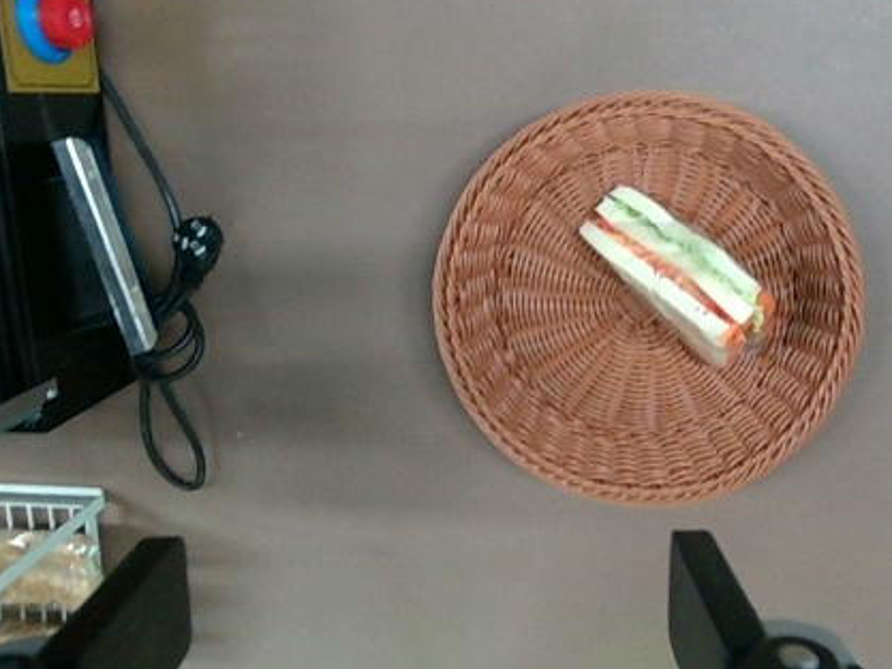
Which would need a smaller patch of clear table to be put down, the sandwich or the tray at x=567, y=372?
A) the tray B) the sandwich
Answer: B) the sandwich
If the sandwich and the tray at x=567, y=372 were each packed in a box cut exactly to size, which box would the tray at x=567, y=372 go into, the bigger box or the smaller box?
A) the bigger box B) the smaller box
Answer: A) the bigger box
